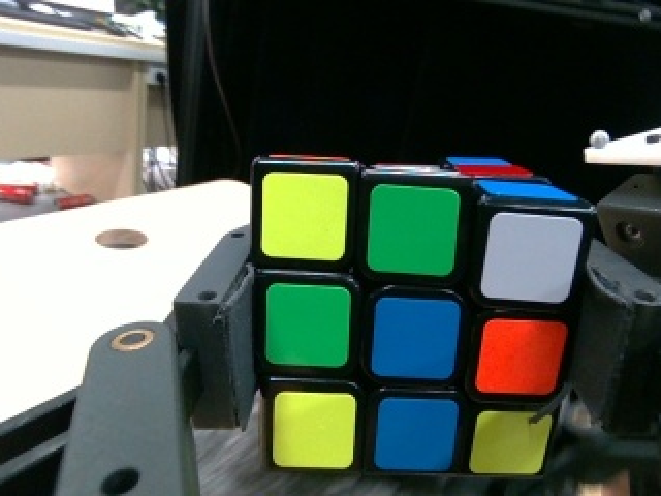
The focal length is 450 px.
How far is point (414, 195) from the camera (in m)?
0.081
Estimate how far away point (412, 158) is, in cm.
127.7
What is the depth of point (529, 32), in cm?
106.7
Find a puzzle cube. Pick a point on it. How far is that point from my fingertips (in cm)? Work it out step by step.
Where the fingertips would meet: pixel (396, 256), depth ~ 11.2 cm
Puzzle cube: pixel (304, 187), depth ~ 8.1 cm
Ahead = object depth - fingertip depth = 8.1 - 11.2 = -3.1 cm
Right of the fingertips ~ -1.9 cm
Down from the fingertips ~ -1.3 cm
Distance = sqrt(ahead**2 + right**2 + down**2) = sqrt((-3.1)**2 + (-1.9)**2 + (-1.3)**2) = 3.9 cm
